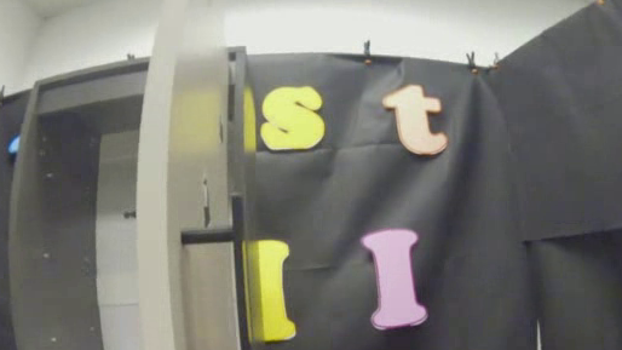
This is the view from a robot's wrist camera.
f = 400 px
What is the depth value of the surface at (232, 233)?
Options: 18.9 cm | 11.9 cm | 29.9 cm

18.9 cm

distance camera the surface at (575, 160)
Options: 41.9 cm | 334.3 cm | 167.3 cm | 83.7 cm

83.7 cm

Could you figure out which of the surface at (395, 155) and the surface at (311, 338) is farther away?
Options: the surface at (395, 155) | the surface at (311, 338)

the surface at (395, 155)

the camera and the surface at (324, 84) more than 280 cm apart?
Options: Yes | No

No

